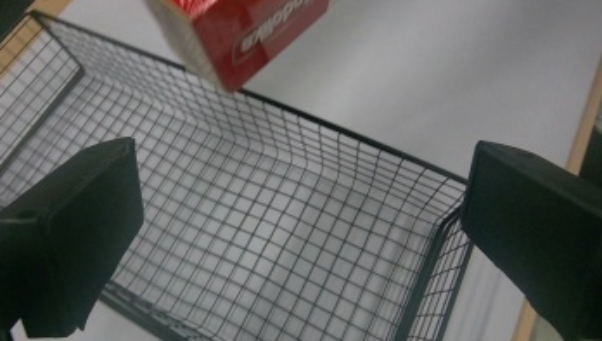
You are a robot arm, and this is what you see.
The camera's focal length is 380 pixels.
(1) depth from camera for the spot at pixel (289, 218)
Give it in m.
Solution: 0.290 m
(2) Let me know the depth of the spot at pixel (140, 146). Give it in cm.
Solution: 32.5 cm
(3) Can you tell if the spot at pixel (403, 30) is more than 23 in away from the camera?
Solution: no
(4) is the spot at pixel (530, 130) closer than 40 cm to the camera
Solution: yes
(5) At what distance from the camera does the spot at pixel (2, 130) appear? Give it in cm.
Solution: 33.9 cm
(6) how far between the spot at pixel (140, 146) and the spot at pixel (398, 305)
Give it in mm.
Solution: 246 mm
